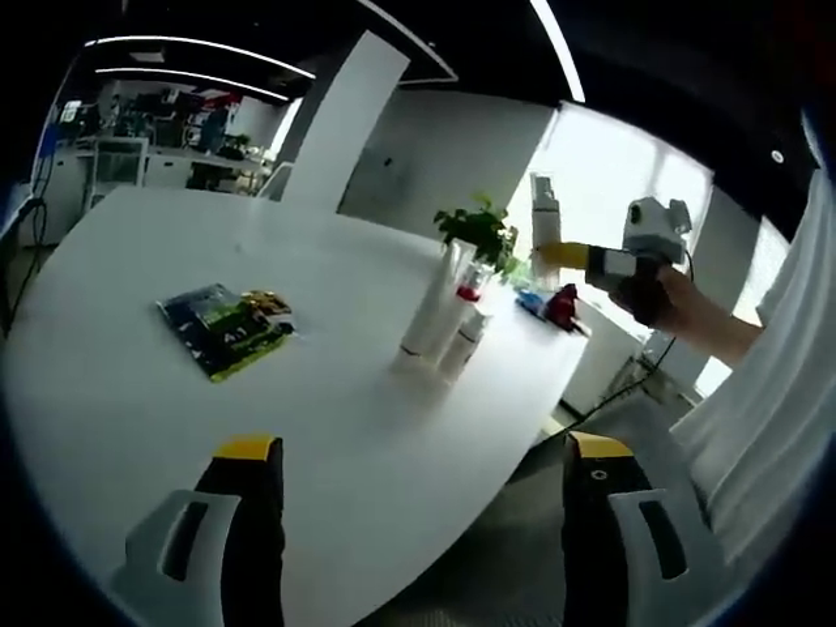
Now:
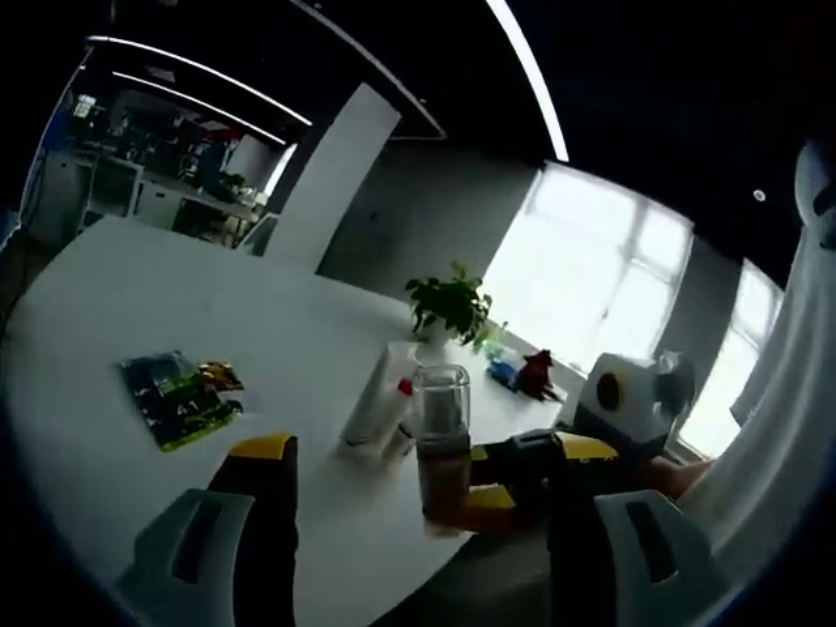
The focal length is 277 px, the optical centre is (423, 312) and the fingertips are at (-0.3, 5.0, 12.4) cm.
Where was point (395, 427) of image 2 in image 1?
[452, 337]
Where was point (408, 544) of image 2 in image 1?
[467, 459]
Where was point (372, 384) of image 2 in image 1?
[433, 291]
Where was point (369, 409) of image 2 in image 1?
[430, 315]
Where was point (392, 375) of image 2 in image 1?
[453, 280]
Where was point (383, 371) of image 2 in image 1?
[444, 277]
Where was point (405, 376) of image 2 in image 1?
[463, 284]
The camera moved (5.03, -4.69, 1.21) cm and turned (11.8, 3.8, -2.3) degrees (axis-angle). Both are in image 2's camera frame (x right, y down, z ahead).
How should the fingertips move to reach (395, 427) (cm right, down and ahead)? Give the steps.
Match in image 1: (452, 337)
Lens distortion: too large to triangulate
Estimated depth ≈ 35.3 cm
Right of the camera ≈ -3.9 cm
Down from the camera ≈ 15.7 cm
From the fingertips = (right, down, depth) − fingertips = (-3.9, 15.7, 35.3) − (-0.3, 5.0, 12.4) = (-3.6, 10.7, 22.9) cm
Between the fingers? no
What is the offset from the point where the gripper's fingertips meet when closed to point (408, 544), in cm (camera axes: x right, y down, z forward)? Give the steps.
Match in image 1: (467, 459)
Lens distortion: too large to triangulate
Estimated depth ≈ 23.4 cm
Right of the camera ≈ -1.8 cm
Down from the camera ≈ 26.6 cm
From the fingertips = (right, down, depth) − fingertips = (-1.8, 26.6, 23.4) − (-0.3, 5.0, 12.4) = (-1.5, 21.6, 11.0) cm
Between the fingers? no
